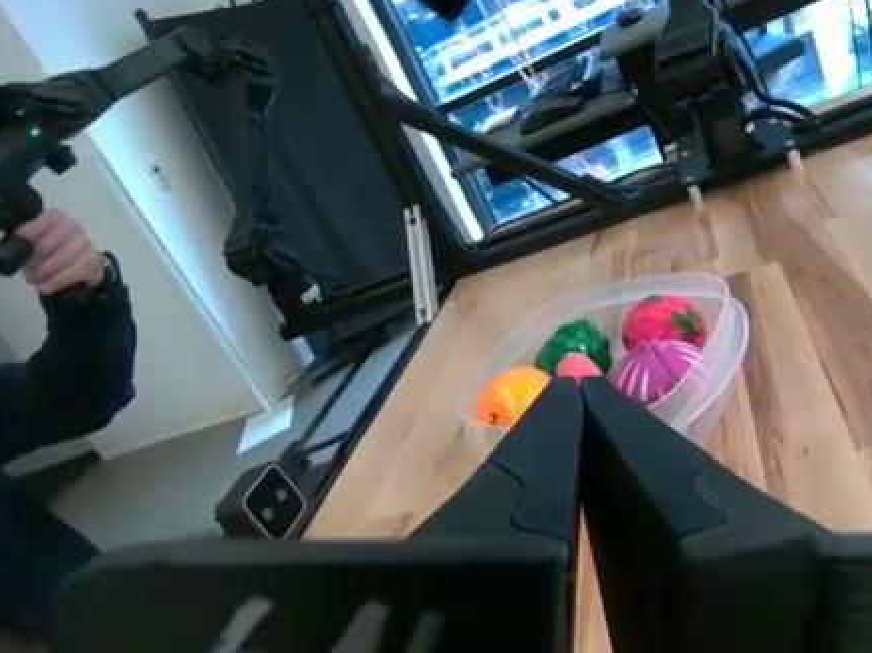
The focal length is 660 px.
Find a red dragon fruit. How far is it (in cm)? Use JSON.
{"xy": [663, 317], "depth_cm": 40.7}
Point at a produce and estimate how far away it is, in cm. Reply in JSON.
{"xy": [659, 361], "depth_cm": 37.2}
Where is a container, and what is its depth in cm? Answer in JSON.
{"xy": [691, 408], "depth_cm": 33.6}
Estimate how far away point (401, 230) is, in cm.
87.6
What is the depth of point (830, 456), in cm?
31.7
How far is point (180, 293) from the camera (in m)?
3.281
